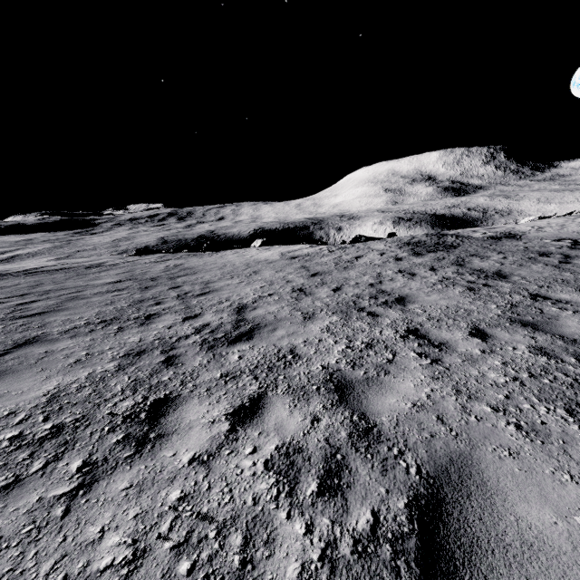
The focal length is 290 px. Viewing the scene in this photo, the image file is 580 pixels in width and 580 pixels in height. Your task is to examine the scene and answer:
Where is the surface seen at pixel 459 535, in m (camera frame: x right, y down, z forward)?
(1.06, 1.53, 1.81)

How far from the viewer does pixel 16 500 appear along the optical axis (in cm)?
221

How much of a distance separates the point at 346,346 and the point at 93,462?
11.4 feet

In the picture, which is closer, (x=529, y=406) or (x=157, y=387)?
(x=529, y=406)

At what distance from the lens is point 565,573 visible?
1.59 m

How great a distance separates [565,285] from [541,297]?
1.37 metres

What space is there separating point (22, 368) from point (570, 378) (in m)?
7.49

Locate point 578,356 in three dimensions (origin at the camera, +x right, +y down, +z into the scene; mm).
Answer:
(4024, 929, 4043)

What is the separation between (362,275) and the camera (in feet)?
34.0

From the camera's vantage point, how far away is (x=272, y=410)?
318cm

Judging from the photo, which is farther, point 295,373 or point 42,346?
point 42,346

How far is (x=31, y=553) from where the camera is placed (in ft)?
6.00

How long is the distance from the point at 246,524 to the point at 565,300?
26.0 feet

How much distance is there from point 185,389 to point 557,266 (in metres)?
11.5

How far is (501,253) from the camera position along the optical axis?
12.0m

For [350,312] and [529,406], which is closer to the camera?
[529,406]

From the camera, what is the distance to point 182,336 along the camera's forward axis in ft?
18.3

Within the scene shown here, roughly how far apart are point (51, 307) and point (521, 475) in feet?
33.4

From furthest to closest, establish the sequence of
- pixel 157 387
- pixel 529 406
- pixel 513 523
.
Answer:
pixel 157 387 → pixel 529 406 → pixel 513 523

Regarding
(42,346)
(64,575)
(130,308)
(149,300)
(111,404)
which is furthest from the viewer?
(149,300)

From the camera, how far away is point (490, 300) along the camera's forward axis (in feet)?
22.6

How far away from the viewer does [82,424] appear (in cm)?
308

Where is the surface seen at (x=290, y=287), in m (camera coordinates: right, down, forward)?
(0.01, -0.07, 9.00)
